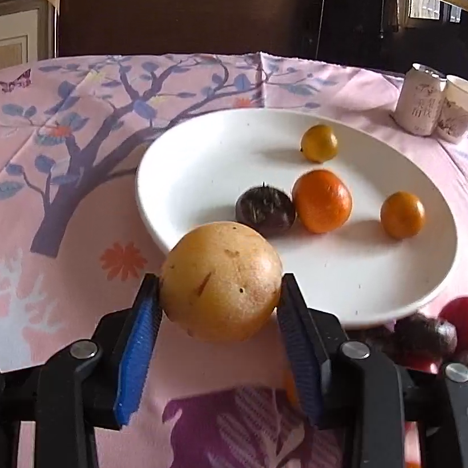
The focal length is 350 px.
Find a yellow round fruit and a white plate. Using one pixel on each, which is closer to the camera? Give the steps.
Yellow round fruit: pixel (221, 276), depth: about 10.2 cm
White plate: pixel (354, 274), depth: about 22.5 cm
Depths: 10.2 < 22.5
Closer to the camera: yellow round fruit
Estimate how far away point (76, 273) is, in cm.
21.9
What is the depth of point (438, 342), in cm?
15.3
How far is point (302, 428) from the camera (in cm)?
15.2
